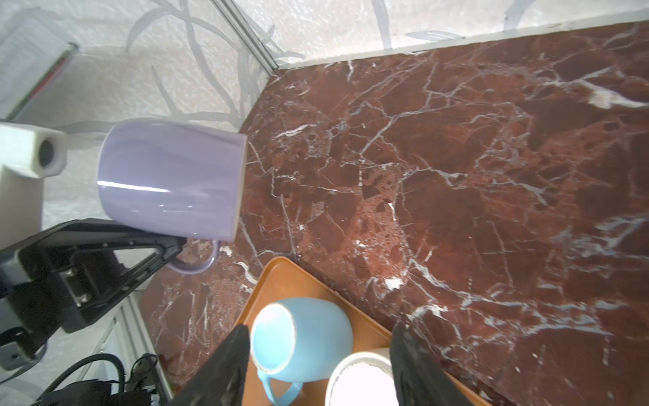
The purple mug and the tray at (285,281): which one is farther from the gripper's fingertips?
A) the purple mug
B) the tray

B

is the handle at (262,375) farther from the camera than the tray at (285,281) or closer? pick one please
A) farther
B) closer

B

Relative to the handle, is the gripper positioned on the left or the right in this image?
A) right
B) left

A

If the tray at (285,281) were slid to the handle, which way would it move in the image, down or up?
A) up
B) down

B

